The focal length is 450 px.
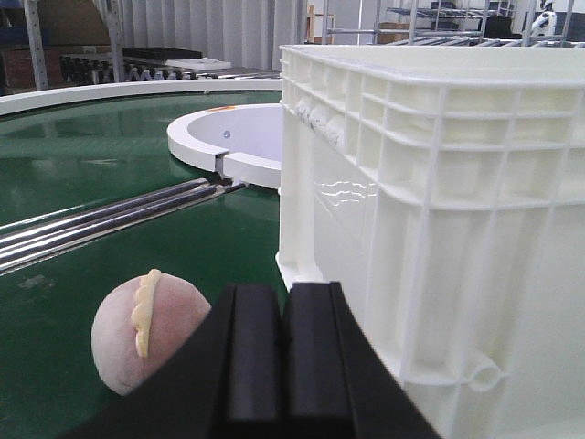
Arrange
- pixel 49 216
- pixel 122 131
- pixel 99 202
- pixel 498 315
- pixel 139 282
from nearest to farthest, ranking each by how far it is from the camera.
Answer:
pixel 498 315, pixel 139 282, pixel 49 216, pixel 99 202, pixel 122 131

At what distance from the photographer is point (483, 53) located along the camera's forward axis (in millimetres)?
450

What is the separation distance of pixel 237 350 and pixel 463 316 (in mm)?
141

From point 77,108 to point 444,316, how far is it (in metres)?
1.280

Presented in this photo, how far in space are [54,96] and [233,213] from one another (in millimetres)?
951

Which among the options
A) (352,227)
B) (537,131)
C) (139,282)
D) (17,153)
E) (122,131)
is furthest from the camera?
(122,131)

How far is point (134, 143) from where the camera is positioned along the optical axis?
0.936m

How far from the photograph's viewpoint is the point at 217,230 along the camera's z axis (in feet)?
1.830

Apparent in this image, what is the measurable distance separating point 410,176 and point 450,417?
116mm

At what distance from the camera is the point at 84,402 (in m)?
0.306

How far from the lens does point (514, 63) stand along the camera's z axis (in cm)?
46.0

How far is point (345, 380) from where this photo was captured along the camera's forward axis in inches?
3.08

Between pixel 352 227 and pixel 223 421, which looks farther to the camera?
pixel 352 227

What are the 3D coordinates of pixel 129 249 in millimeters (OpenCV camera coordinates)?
(-169, 57, 510)

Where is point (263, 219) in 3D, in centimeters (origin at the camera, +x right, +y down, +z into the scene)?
(-2.2, 2.7, 59.8)

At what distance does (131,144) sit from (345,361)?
905 mm

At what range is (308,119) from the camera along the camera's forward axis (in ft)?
1.105

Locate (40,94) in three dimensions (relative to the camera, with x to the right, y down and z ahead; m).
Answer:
(-0.666, -0.289, 1.269)

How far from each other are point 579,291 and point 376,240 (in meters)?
0.092

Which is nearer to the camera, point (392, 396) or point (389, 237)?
point (392, 396)

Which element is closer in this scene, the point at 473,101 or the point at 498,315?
the point at 473,101

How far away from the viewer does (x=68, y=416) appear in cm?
29.5

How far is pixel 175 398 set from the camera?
0.072 meters
